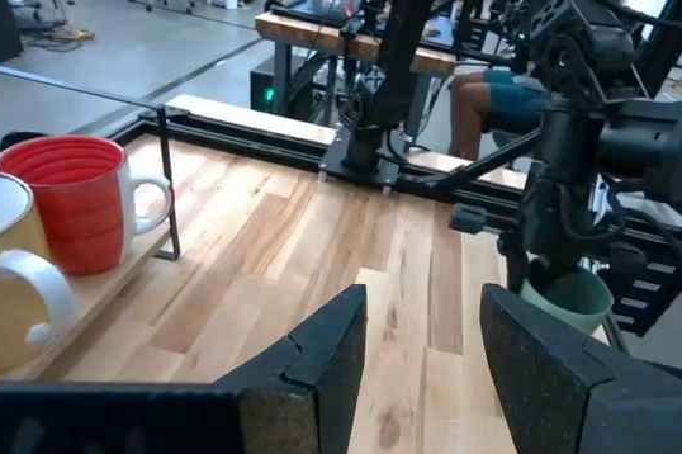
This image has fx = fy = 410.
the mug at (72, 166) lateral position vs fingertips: left by 29.7 cm
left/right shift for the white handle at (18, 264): left by 23.1 cm
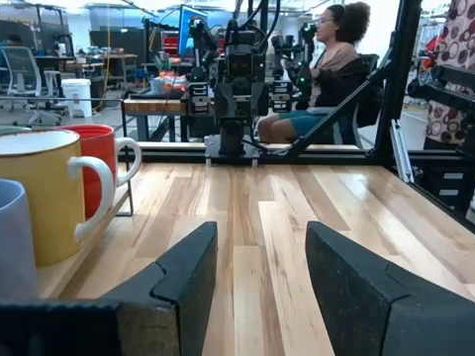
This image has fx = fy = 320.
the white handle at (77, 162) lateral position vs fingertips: left by 15.8 cm
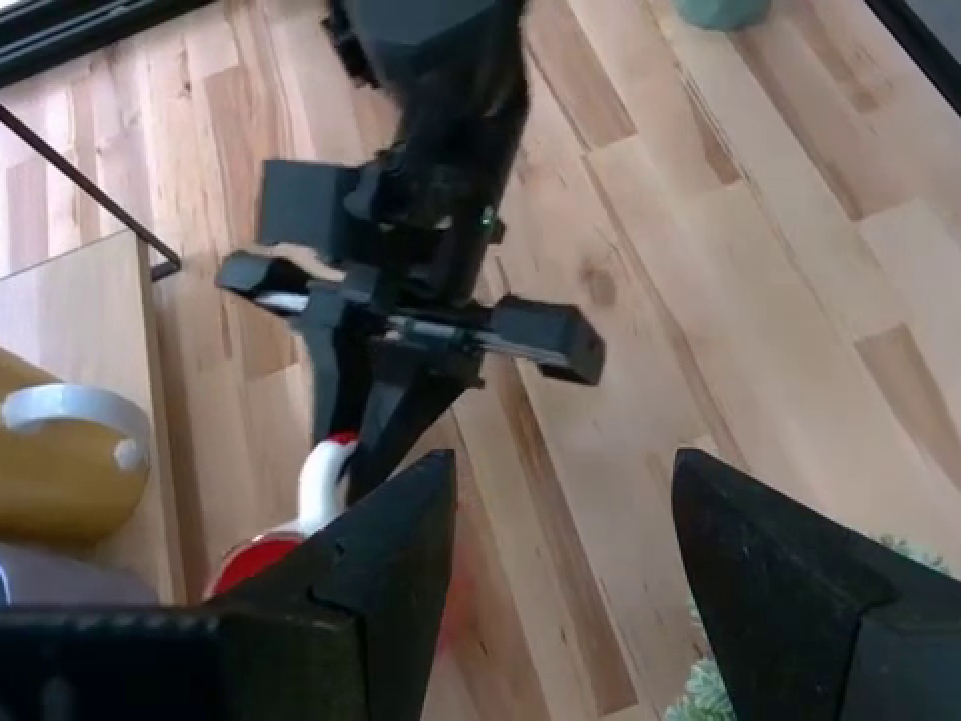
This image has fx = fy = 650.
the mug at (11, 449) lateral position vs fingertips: left by 22.1 cm
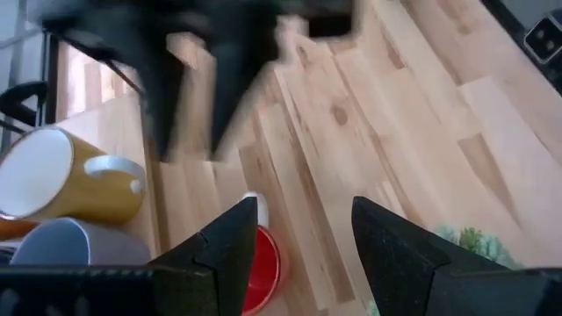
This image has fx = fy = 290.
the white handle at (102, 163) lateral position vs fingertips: left by 18.2 cm
